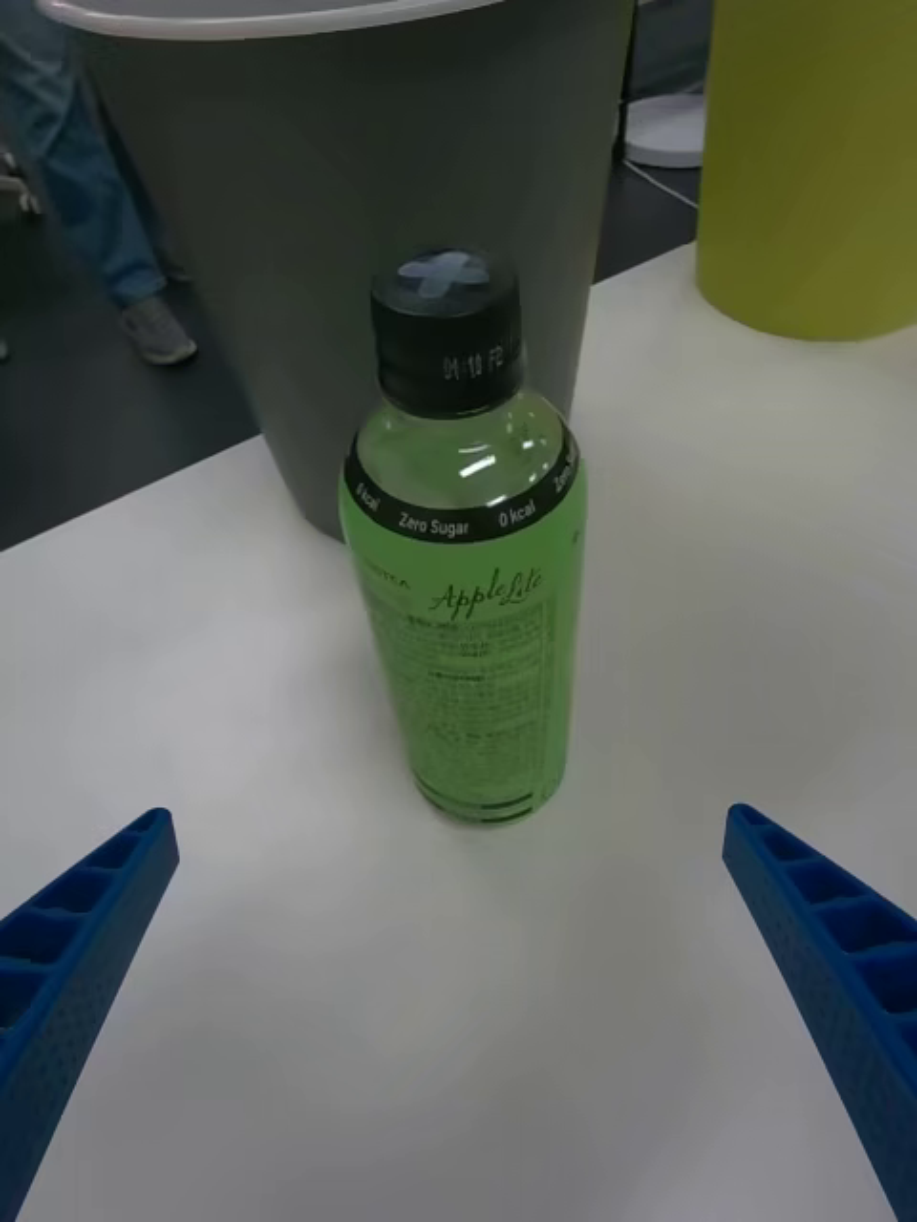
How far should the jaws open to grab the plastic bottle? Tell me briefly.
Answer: About 0.058 metres, judging by the image.
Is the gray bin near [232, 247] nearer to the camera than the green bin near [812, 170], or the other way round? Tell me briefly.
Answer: The gray bin is nearer the lens.
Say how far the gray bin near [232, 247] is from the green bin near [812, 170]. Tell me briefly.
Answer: About 0.321 metres.
